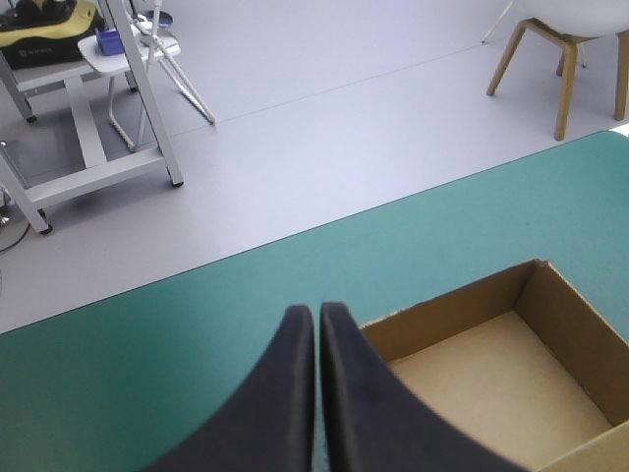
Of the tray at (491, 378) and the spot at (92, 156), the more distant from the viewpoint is the spot at (92, 156).
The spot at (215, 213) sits 6.3 feet from the camera.
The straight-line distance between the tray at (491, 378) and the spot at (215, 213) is 4.8 feet.
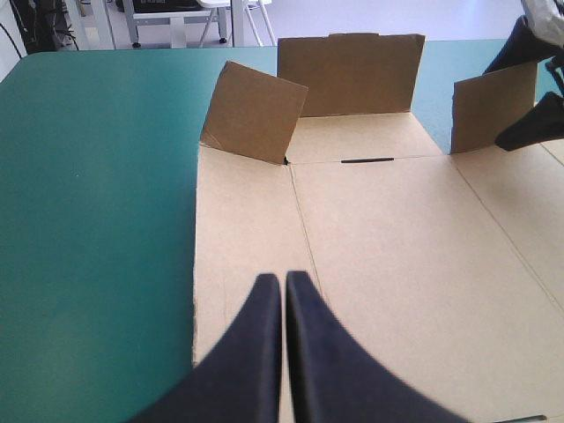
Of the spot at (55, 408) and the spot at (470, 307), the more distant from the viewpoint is the spot at (470, 307).
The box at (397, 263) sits 1.2 feet from the camera.
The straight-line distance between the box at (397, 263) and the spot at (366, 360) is 1.0 feet.
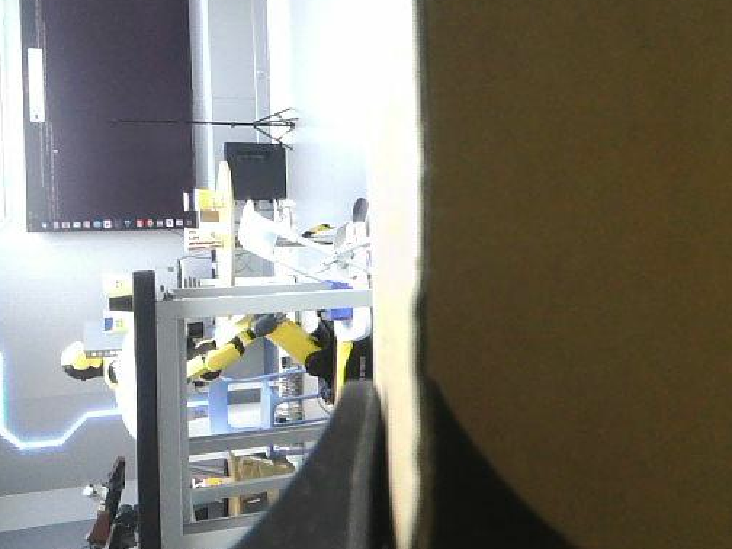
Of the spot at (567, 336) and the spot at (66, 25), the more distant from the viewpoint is the spot at (66, 25).
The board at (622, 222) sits 0.3 feet from the camera.
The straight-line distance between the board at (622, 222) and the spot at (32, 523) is 17.7 feet.
